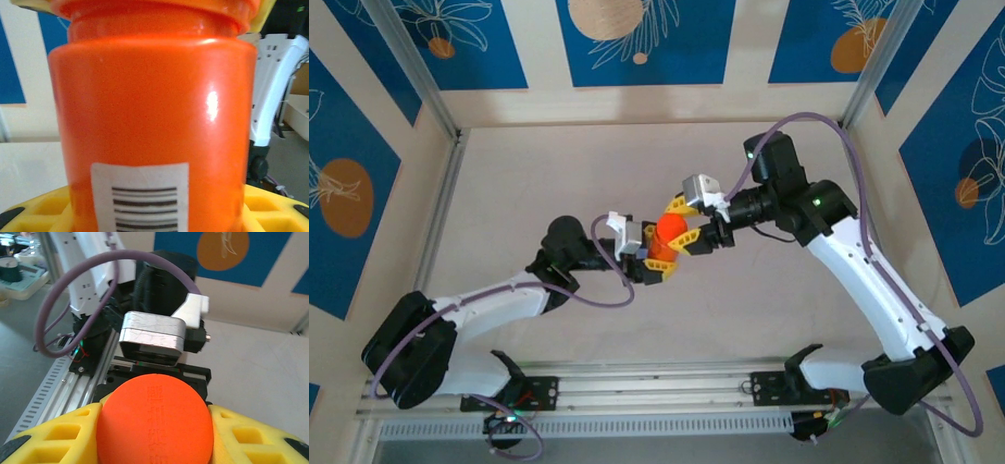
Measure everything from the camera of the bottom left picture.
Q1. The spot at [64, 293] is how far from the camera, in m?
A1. The spot at [64, 293] sits about 0.738 m away.

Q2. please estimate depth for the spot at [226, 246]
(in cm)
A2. About 60.9 cm.

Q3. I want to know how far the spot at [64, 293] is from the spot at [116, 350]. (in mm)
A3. My estimate is 361 mm.

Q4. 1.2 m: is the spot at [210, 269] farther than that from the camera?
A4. No.

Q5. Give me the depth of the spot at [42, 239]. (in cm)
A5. About 63.9 cm from the camera.

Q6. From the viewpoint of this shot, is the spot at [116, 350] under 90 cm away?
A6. Yes.

